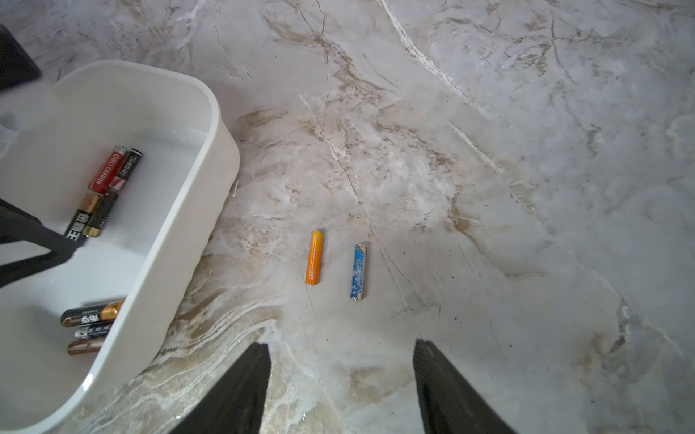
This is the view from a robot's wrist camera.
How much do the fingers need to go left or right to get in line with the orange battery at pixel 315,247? left by 2.5 centimeters
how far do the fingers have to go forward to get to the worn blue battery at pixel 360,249 11.1 centimeters
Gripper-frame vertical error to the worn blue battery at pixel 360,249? down by 2.9 centimeters
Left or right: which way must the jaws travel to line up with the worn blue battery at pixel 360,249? right
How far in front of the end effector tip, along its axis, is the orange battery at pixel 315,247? 11.4 centimeters
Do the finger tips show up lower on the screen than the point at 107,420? no
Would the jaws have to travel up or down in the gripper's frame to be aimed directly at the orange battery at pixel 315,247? down
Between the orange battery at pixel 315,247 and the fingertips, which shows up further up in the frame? the orange battery at pixel 315,247
